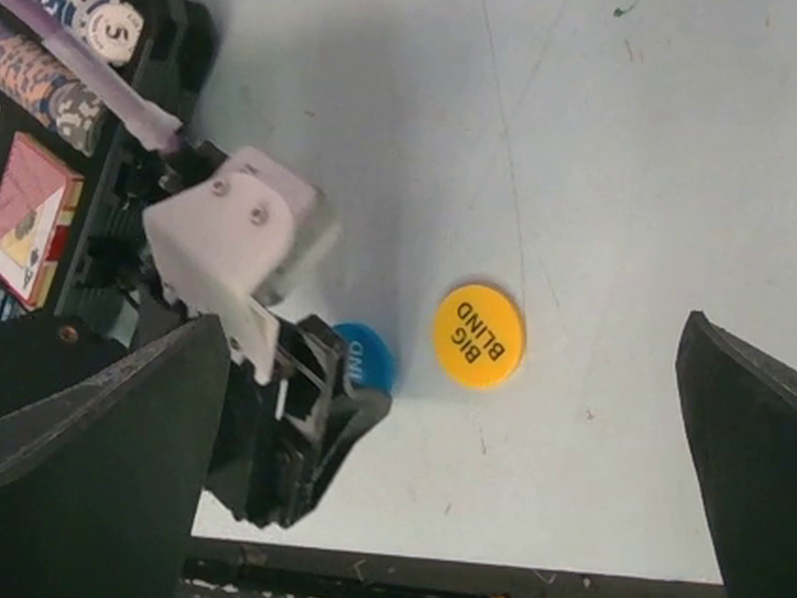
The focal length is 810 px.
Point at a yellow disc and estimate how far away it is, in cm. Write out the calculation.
Position in the image: (481, 338)
Edge pixels: (479, 285), (479, 387)
Size in the image = 387 − 285 = 102 px
True size ≈ 4.9 cm
Depth = focal length × true size ÷ size in the image = 810 × 4.9 ÷ 102 = 38.9 cm
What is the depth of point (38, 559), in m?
0.082
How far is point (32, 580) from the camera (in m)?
0.081
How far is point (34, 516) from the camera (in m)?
0.081
